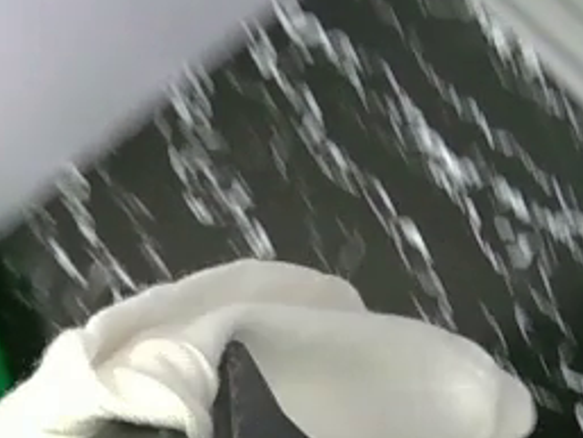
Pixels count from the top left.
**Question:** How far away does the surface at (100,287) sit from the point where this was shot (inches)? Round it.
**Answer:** 30 inches

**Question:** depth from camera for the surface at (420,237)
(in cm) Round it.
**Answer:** 65 centimetres

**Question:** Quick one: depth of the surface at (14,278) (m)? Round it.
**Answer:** 0.82 metres

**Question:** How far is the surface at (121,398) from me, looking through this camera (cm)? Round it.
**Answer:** 11 centimetres

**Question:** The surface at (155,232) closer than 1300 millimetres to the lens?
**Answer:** yep

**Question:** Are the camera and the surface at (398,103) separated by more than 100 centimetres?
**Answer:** nope

